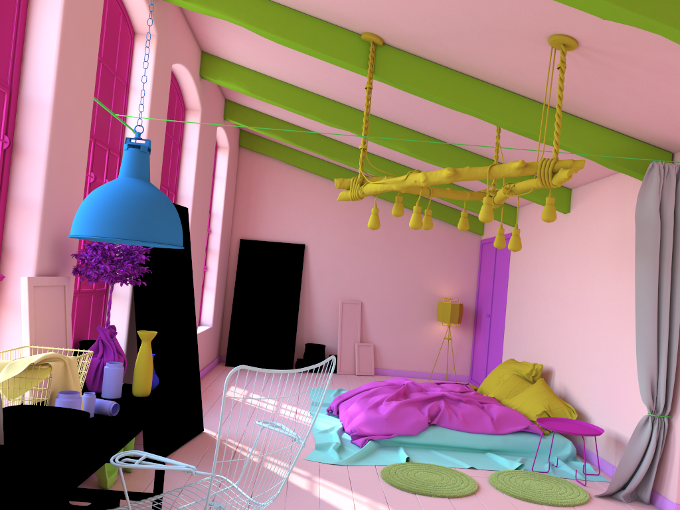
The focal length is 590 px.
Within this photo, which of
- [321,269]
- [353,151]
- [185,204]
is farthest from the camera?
[321,269]

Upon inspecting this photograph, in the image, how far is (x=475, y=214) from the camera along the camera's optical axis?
410 inches

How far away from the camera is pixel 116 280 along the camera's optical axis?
352 centimetres

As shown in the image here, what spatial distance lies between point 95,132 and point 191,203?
2.67m

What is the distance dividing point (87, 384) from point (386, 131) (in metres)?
4.56

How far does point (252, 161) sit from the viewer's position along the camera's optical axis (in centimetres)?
1053

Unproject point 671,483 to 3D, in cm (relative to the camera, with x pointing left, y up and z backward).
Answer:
(-261, -175, -465)

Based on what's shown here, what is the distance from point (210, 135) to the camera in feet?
25.5

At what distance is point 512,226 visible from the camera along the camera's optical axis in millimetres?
8938

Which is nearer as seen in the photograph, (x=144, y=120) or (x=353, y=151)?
(x=144, y=120)

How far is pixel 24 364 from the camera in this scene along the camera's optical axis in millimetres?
2551

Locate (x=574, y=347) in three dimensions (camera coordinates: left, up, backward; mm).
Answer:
(-2607, -953, -6540)

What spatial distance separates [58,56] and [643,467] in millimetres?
5111

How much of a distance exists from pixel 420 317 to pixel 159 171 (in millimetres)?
6222

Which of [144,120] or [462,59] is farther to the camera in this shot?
[144,120]

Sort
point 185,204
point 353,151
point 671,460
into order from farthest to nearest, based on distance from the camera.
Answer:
point 353,151 > point 185,204 > point 671,460

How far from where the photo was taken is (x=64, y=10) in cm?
333

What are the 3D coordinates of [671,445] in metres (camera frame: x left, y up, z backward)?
(-2.64, -1.47, -4.69)

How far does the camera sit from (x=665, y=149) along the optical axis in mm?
4979

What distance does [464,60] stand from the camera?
470 cm

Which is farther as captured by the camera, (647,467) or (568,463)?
(568,463)

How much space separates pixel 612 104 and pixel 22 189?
4142 millimetres

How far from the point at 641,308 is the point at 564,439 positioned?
1.95 m
